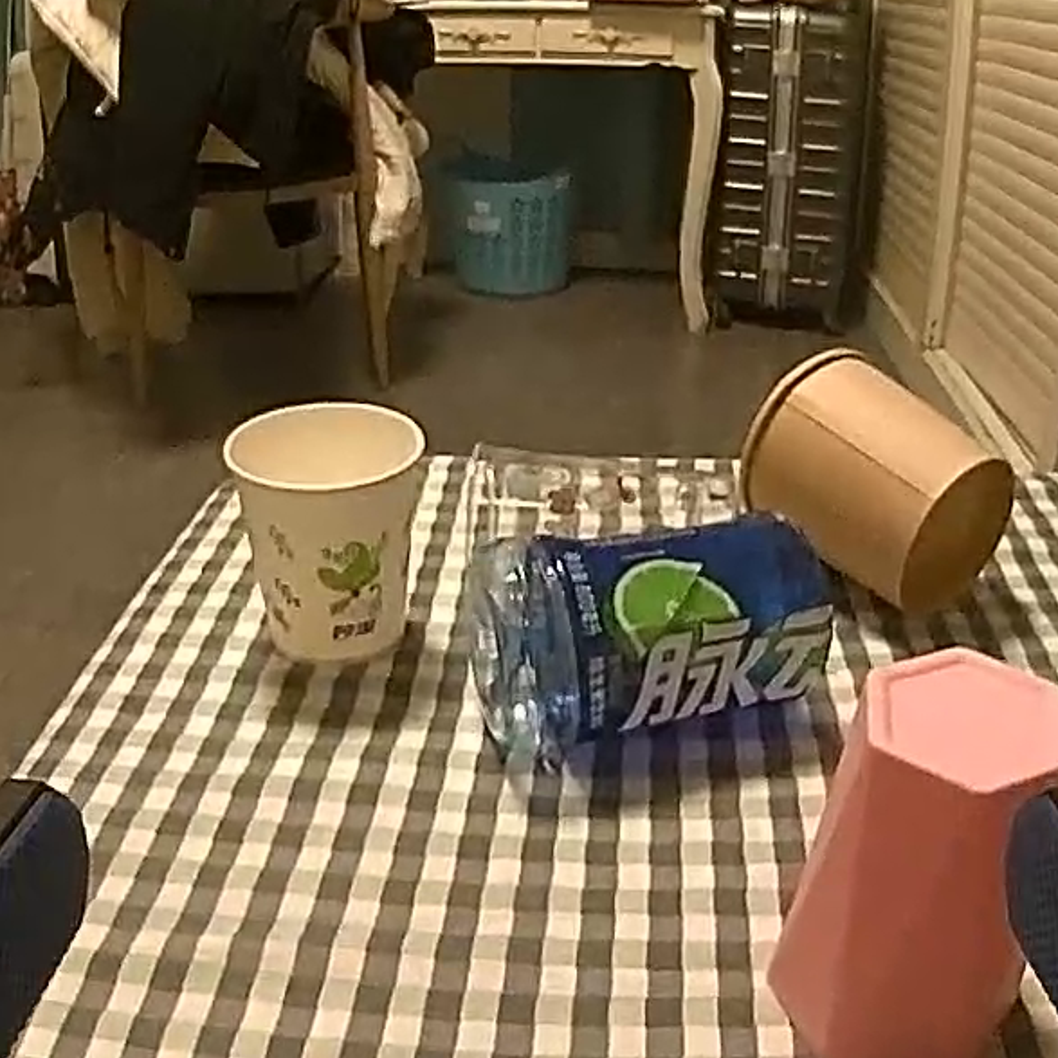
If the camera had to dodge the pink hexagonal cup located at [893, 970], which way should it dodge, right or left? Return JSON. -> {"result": "left"}
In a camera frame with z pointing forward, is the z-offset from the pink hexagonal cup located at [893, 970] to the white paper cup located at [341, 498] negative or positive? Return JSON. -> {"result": "positive"}
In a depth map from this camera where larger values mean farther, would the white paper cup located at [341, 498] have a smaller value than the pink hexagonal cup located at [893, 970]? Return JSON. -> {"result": "no"}
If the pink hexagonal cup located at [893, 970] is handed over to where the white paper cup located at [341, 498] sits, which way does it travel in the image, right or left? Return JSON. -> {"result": "left"}
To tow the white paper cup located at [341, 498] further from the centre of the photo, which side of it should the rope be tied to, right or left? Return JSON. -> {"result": "left"}
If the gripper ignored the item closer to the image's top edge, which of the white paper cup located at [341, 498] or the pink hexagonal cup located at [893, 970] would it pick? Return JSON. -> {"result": "the pink hexagonal cup"}
